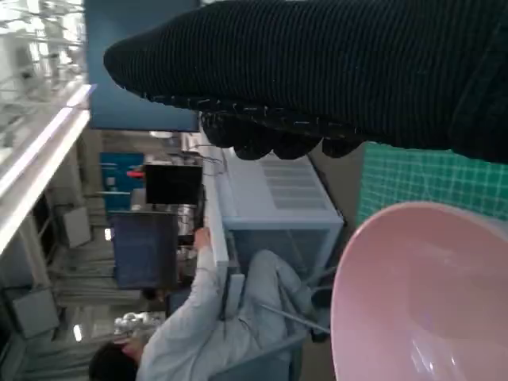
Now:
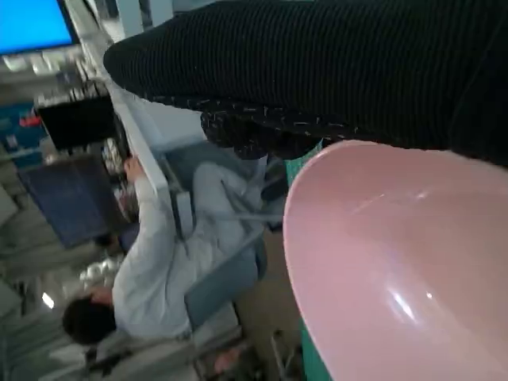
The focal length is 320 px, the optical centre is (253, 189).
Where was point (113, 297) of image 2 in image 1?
[143, 354]
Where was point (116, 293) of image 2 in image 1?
[147, 350]
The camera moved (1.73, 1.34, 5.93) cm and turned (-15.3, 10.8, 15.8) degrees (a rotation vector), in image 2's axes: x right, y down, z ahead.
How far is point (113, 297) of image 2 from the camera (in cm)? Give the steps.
Match in image 1: (143, 354)
Lens distortion: small
With the camera's turn undone = (143, 354) rotated by (15.3, -10.8, -15.8) degrees = (125, 295)
Parallax in x = 125 - 113 = 12 px
Pixels from centre = 125 - 253 = -128 px
Depth = (focal length * move right - pixels from centre * move ahead) / parallax = (320 * 1.73 - (-128) * 5.93) / 12 = (553.6 - (-759.04)) / 12 = 1312.64 / 12 = 109.4 cm
